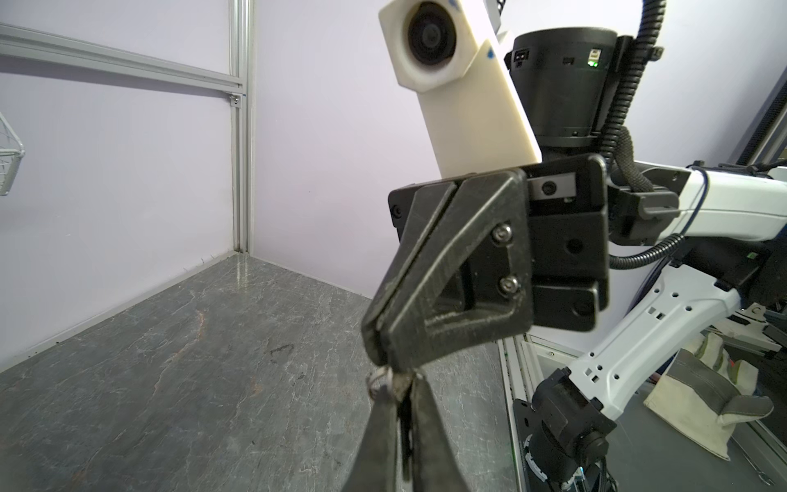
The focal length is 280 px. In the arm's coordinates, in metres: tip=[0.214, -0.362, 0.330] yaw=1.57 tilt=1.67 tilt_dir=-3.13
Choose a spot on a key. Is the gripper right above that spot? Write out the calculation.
Key: at (390, 377)
Spot straight below the gripper: (396, 402)
Gap right in the image ≈ -0.005 m
Gap up in the image ≈ -0.008 m, ignoring height (the point only appears above the landing spot because of the viewpoint)
Image right, in the arm's axes = (cos(yaw), sin(yaw)) = (cos(1.57), sin(1.57)) = (0.001, 1.000)
Image up, in the arm's axes = (-sin(yaw), cos(yaw)) = (-1.000, 0.001)
Move = gap right × image right + gap up × image up = -0.005 × (0.001, 1.000) + (-0.008) × (-1.000, 0.001) = (0.008, -0.005) m
New position = tip + move = (0.214, -0.362) + (0.008, -0.005) = (0.222, -0.367) m
Length of the move = √(0.008² + (-0.005)²) = 0.009 m
Lined up (within 0.02 m)? 0.009 < 0.02, so yes
